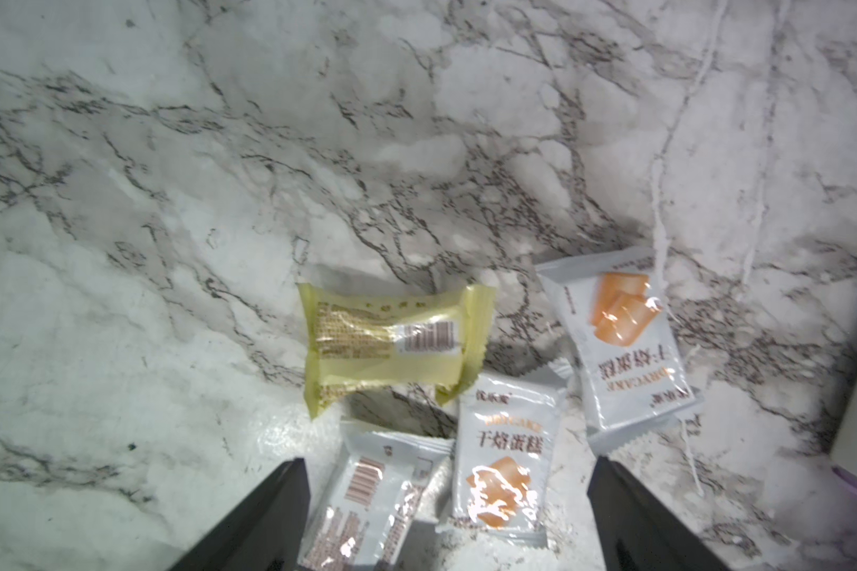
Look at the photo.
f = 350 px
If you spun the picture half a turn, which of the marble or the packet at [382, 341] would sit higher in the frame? The packet.
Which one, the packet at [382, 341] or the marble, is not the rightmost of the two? The marble.
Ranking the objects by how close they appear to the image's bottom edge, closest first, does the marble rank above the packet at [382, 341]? No.
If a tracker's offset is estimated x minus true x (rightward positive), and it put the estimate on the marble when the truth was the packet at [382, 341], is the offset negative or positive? Negative.
